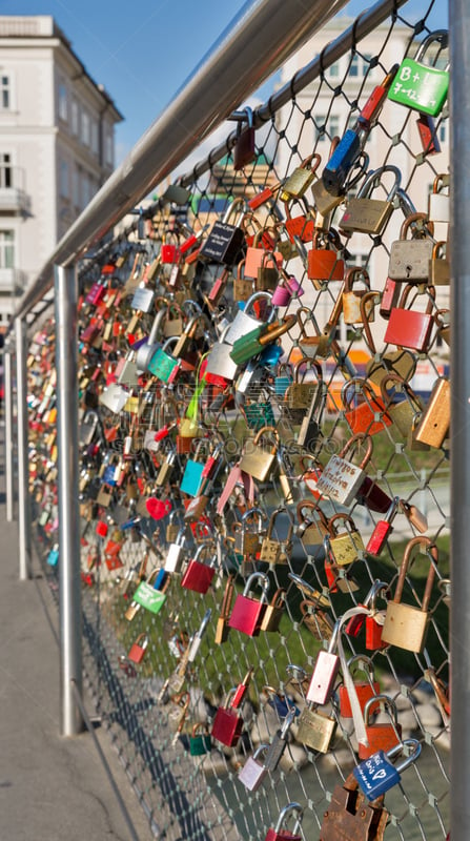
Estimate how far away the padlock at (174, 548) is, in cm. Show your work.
Opposite edges: (184, 526), (170, 574)
Actual size ~ 7.7 cm
Size in the image = sqrt((184 - 170)**2 + (574 - 526)**2) = 50 px
Focal length ~ 820 px
Distance from the camera = focal length * actual size / size in the image = 820 * 7.7 / 50 = 126.3 cm
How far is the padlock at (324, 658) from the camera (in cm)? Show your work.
Opposite edges: (338, 620), (314, 706)
Actual size ~ 7.7 cm
Size in the image = sqrt((338 - 314)**2 + (706 - 620)**2) = 89 px
Distance from the camera = focal length * actual size / size in the image = 820 * 7.7 / 89 = 70.9 cm
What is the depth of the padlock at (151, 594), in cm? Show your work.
Opposite edges: (163, 568), (142, 608)
Actual size ~ 7.6 cm
Size in the image = sqrt((163 - 142)**2 + (608 - 568)**2) = 45 px
Distance from the camera = focal length * actual size / size in the image = 820 * 7.6 / 45 = 138.5 cm
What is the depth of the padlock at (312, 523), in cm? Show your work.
Opposite edges: (309, 499), (311, 547)
Actual size ~ 4.6 cm
Size in the image = sqrt((311 - 309)**2 + (547 - 499)**2) = 48 px
Distance from the camera = focal length * actual size / size in the image = 820 * 4.6 / 48 = 78.6 cm
